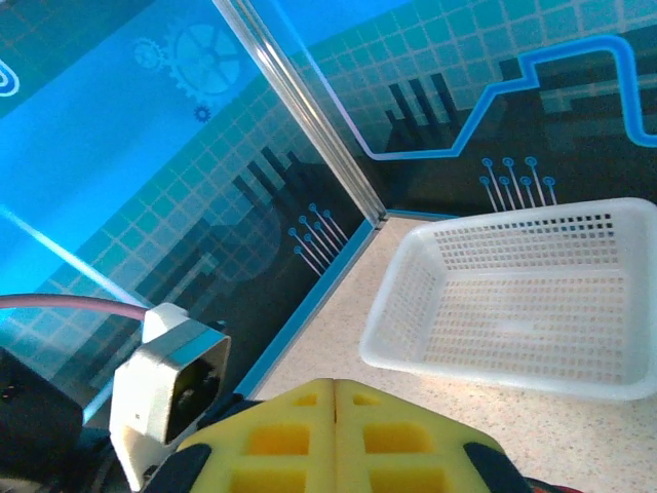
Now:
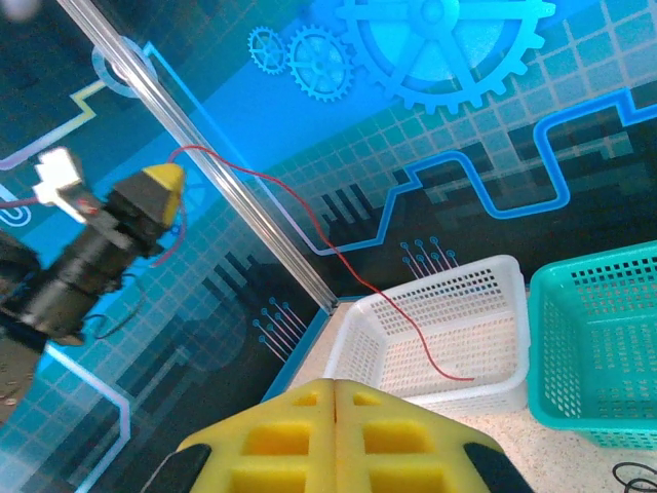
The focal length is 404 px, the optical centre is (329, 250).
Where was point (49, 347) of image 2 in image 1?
[59, 248]
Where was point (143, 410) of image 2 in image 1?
hidden
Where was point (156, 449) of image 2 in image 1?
hidden
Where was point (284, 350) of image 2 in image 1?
[321, 264]
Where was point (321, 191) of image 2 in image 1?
[390, 79]
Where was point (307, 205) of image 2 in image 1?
[367, 96]
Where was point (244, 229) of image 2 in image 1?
[286, 119]
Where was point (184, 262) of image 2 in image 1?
[212, 155]
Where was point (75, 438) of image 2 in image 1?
[94, 343]
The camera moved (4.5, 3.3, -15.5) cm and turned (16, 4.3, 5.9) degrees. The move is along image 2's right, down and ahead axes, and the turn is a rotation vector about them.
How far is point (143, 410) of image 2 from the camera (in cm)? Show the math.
Same point in image 1: hidden, so can't triangulate
Depth ≈ 79.3 cm
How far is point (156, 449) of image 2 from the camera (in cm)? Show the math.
Same point in image 1: hidden, so can't triangulate
Depth ≈ 79.9 cm
